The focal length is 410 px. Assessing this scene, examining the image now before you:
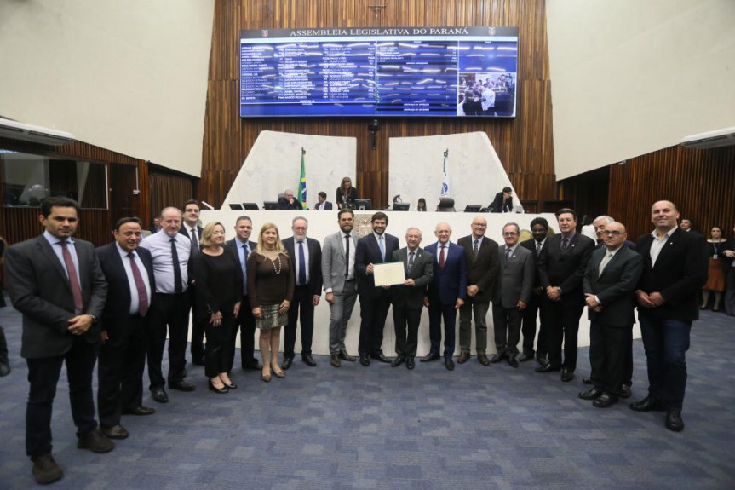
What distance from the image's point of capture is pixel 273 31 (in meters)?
11.6

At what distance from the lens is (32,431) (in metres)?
2.26

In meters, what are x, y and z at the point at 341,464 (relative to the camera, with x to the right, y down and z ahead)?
(-0.15, 1.31, 2.46)

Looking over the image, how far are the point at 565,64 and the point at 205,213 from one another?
9857 mm

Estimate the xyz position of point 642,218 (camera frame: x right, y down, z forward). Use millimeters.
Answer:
(5633, -541, 8445)

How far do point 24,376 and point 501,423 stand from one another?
4.20 metres

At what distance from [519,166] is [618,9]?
422 cm

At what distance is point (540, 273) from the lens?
13.3 feet

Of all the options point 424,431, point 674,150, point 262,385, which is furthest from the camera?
point 674,150

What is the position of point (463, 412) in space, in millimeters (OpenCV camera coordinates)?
(739, 1289, 3168)

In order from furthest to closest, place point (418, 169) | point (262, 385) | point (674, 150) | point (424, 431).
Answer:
point (418, 169) > point (674, 150) > point (262, 385) > point (424, 431)

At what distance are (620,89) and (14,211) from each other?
1185 cm

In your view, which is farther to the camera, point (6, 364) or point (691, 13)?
point (691, 13)

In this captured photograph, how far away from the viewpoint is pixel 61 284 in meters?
2.29

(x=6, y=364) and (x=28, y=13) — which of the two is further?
(x=28, y=13)

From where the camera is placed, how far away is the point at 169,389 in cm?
358

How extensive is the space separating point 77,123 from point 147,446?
7.36 metres

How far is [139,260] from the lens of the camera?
289cm

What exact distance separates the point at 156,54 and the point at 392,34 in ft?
19.9

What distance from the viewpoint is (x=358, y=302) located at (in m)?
5.14

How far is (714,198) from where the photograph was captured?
276 inches

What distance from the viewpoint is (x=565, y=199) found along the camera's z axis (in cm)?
1152

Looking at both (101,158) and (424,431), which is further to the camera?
(101,158)
